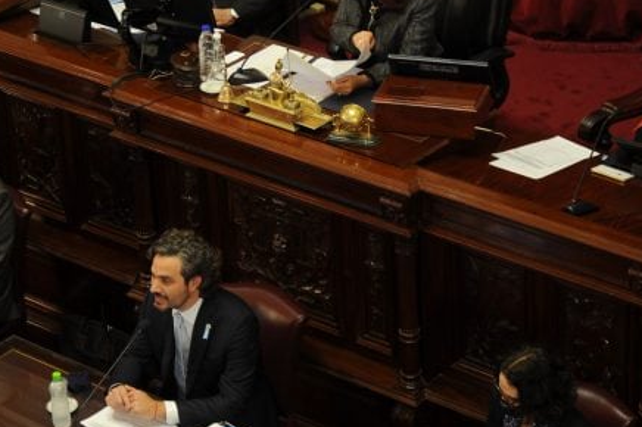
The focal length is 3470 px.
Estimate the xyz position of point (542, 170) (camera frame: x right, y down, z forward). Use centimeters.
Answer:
(70, -14, 1094)

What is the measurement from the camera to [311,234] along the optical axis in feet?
37.6

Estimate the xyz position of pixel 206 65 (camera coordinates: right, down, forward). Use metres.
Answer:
(-0.39, -0.51, 11.97)

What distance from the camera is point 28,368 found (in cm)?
1115

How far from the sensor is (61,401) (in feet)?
34.3

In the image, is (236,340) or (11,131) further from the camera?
(11,131)

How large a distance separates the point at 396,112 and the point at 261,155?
51 cm

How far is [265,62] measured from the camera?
12275mm

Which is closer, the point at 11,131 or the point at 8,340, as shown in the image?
the point at 8,340

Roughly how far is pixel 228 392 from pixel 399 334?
0.96 metres

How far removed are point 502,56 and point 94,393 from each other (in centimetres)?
265

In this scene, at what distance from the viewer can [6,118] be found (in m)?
13.5

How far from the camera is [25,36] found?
13.2m

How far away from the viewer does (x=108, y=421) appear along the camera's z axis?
10.5m

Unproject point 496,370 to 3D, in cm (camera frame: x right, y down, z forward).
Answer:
(55, 49, 1091)

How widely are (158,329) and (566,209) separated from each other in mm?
1356

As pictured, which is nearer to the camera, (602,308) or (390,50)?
(602,308)

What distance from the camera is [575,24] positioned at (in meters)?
16.5

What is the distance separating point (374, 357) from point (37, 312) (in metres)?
2.62

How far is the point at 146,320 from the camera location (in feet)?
35.6

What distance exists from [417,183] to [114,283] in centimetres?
298
